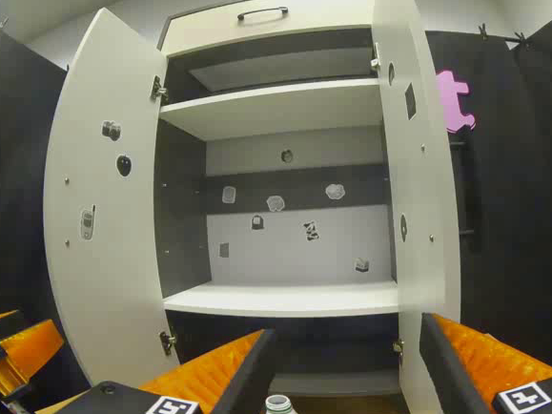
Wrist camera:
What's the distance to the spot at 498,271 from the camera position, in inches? About 32.4 in.
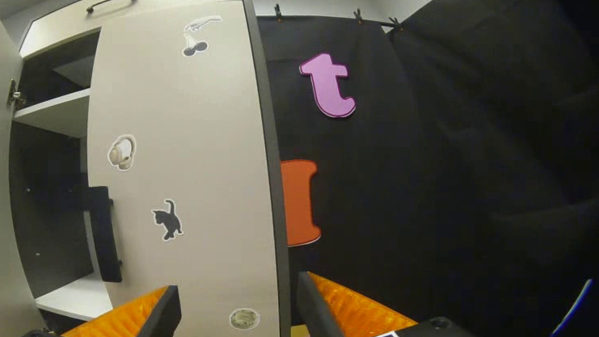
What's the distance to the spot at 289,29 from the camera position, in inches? About 35.9 in.
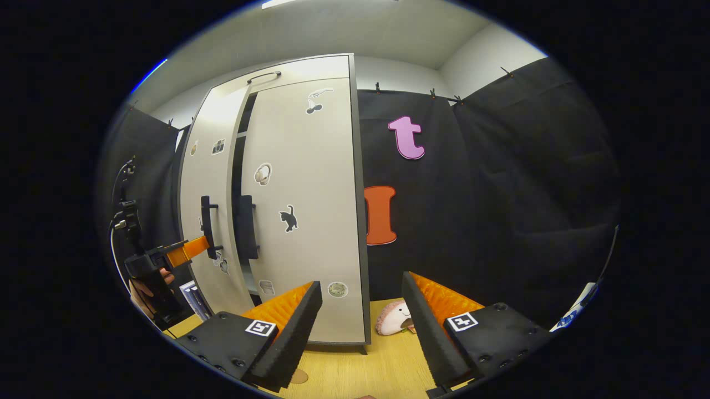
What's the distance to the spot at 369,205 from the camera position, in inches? About 33.2 in.
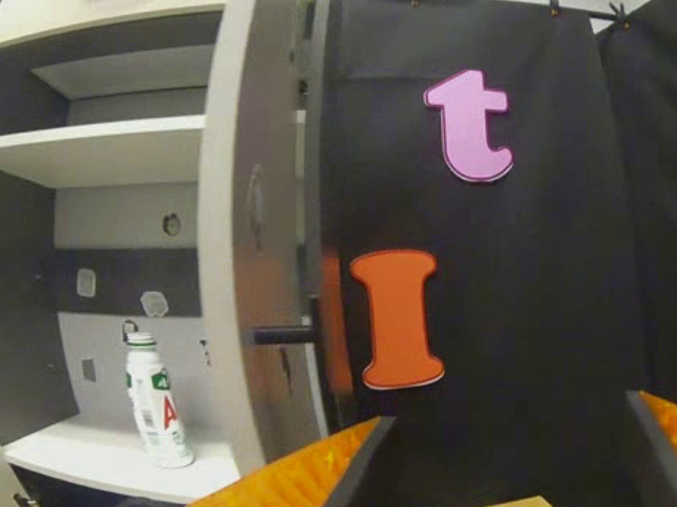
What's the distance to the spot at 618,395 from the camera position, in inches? About 34.8 in.
